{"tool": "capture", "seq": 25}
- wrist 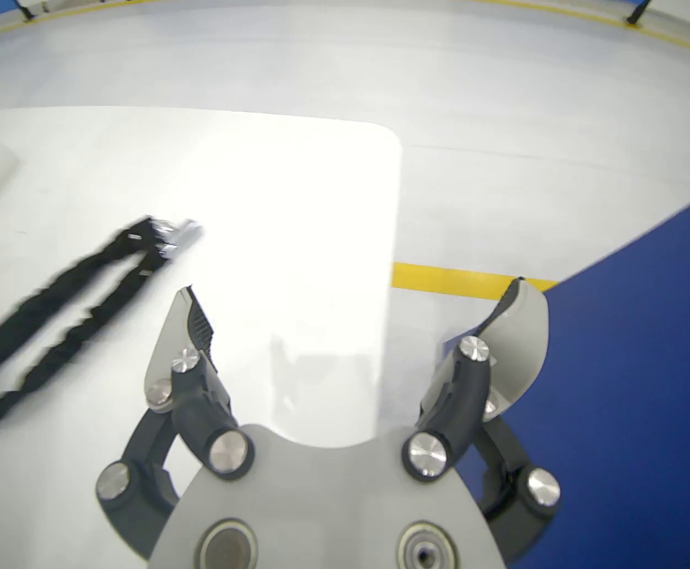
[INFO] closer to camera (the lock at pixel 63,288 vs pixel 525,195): The lock at pixel 63,288
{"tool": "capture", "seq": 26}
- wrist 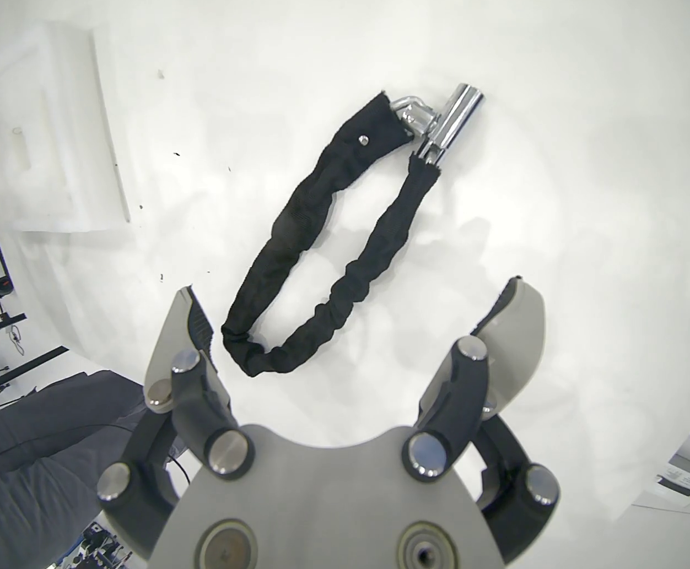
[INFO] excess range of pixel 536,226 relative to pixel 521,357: 84 millimetres
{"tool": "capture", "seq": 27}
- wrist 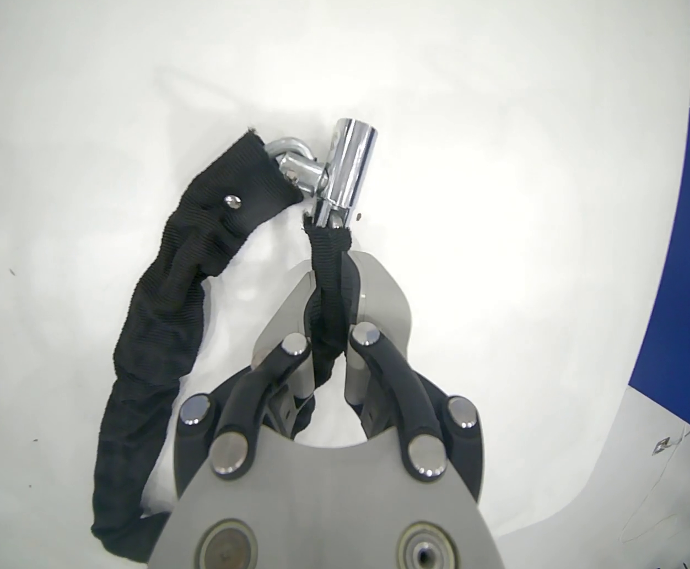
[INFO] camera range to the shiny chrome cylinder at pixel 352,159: 108 millimetres
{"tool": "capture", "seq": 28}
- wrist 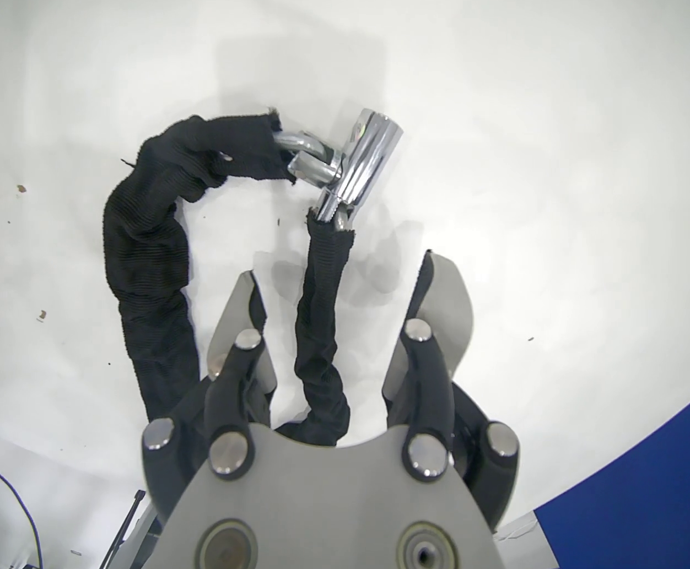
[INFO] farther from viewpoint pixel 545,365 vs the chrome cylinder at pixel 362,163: Pixel 545,365
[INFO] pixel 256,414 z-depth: 75 millimetres
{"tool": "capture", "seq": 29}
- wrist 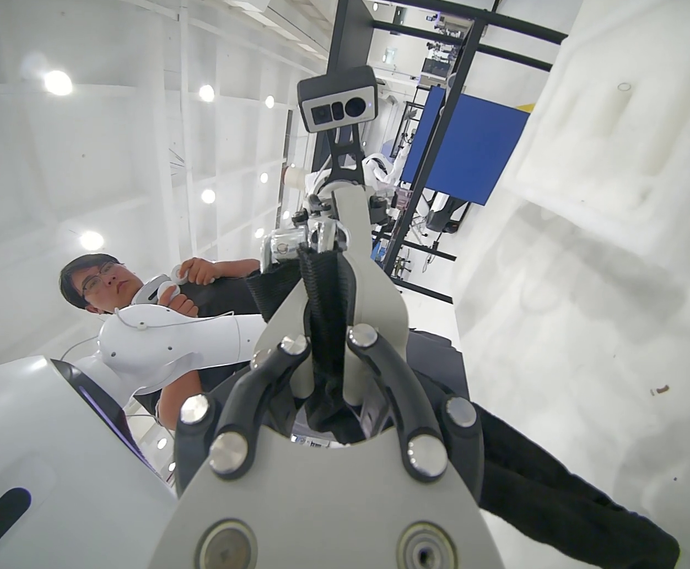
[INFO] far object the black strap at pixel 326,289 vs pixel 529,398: Pixel 529,398
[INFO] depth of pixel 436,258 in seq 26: 199 millimetres
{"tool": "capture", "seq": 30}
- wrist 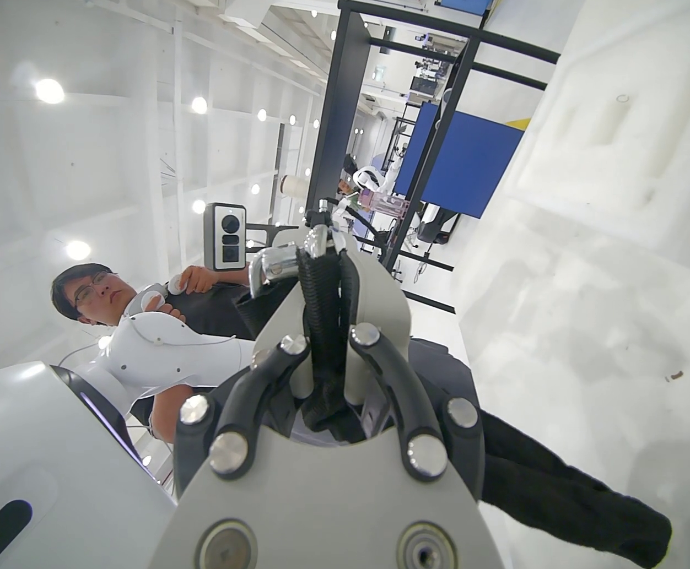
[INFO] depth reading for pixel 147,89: 3446 millimetres
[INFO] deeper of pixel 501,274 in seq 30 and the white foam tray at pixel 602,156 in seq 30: Pixel 501,274 in seq 30
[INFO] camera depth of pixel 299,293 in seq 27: 109 millimetres
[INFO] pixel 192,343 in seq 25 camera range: 94 millimetres
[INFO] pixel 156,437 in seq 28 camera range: 68 millimetres
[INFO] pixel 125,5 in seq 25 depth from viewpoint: 1914 millimetres
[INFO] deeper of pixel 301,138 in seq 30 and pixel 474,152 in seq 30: Pixel 301,138 in seq 30
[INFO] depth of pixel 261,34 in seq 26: 177 millimetres
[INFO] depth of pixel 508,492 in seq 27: 238 millimetres
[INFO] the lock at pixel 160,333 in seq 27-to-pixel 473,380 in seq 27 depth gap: 67 millimetres
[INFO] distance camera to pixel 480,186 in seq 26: 172 millimetres
